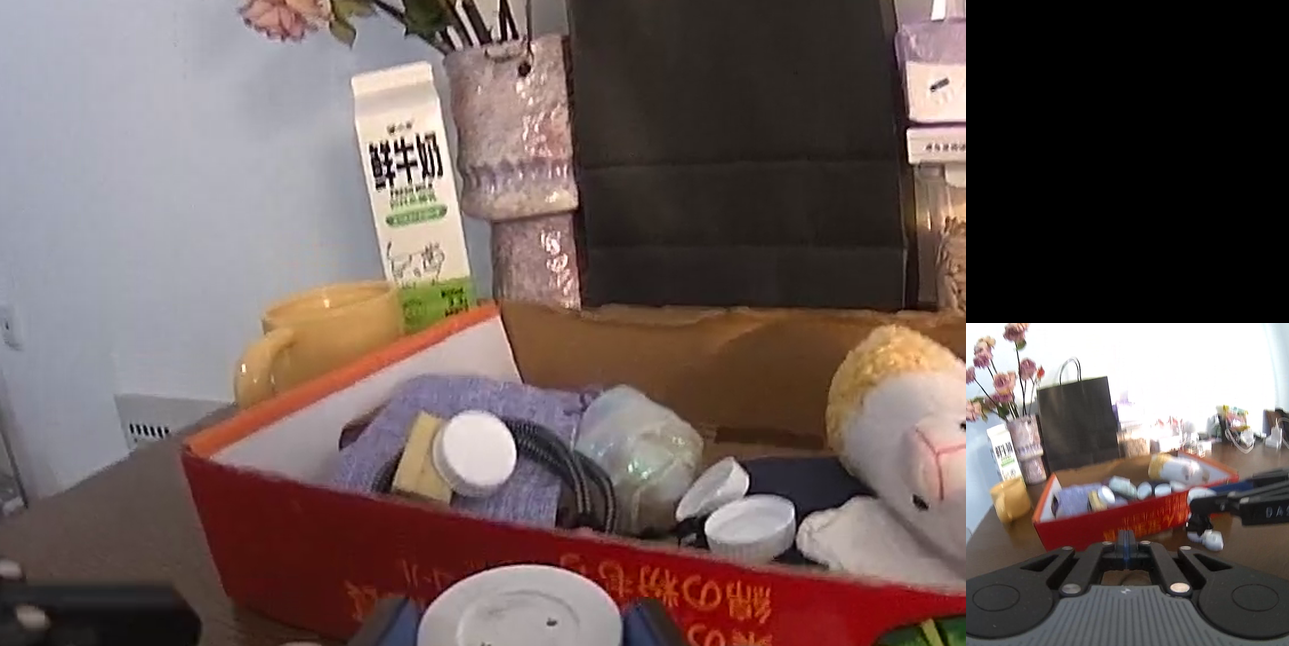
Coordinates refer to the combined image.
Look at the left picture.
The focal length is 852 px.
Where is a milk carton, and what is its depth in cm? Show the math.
Position in the image: (412, 186)
Edges: (369, 205), (456, 188)
Size in pixels = sqrt((456 - 369)^2 + (205 - 188)^2) = 89 px
Real size ≈ 7.3 cm
Distance = focal length * real size / size in pixels = 852 * 7.3 / 89 = 69.9 cm
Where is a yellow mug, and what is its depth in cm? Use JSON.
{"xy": [327, 335], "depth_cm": 51.7}
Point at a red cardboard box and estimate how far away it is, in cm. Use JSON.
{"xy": [750, 616], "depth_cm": 19.5}
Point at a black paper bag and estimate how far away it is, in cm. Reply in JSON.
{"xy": [733, 105], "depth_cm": 57.6}
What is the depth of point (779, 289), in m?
0.601
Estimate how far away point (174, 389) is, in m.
1.234
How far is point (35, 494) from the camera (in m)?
1.646
